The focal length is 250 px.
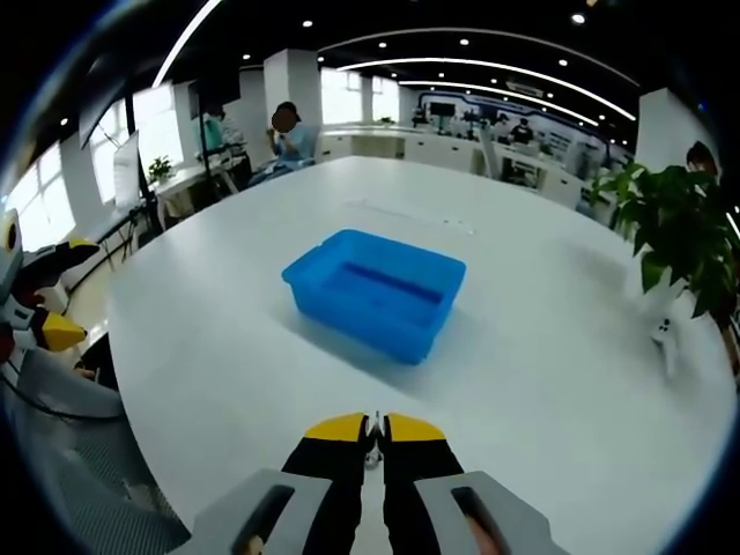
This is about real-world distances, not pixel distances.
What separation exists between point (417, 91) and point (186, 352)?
6.635m

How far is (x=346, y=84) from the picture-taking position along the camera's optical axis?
13.420ft

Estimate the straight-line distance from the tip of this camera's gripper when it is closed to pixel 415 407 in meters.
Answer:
0.081

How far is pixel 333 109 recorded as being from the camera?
13.902 feet

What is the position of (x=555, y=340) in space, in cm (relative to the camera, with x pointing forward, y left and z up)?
(23.7, -22.6, -5.7)

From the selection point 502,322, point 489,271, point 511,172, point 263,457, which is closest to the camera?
point 263,457

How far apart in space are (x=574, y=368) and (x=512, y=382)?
0.096 metres

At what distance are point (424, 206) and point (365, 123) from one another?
20.028 feet

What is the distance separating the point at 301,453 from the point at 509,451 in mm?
182

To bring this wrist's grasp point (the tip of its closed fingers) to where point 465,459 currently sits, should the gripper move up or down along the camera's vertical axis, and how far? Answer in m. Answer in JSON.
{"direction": "down", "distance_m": 0.070}

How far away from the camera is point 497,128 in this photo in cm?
384.0

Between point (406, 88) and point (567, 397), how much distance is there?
6.733 metres

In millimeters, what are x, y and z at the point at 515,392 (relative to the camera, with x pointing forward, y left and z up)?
(194, -137, -95)

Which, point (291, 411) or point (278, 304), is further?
point (278, 304)

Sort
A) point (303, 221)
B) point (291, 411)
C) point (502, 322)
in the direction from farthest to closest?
point (303, 221), point (502, 322), point (291, 411)

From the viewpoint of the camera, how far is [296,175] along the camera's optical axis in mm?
799

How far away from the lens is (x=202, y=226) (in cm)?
50.3

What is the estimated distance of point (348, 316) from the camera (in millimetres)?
229

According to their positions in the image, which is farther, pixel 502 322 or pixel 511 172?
pixel 511 172

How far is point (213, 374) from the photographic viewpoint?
206mm

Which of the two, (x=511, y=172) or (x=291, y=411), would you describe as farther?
(x=511, y=172)

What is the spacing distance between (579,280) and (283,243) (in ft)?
1.789

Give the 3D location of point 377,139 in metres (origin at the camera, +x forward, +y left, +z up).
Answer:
(3.019, -0.065, 2.237)

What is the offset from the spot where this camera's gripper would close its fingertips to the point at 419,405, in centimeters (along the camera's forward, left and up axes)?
(6.7, -3.6, -3.4)

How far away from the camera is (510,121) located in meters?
3.561

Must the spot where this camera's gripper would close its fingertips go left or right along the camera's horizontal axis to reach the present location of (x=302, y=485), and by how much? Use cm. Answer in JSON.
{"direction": "left", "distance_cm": 2.2}

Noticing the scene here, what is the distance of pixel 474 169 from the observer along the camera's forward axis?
227.9 cm
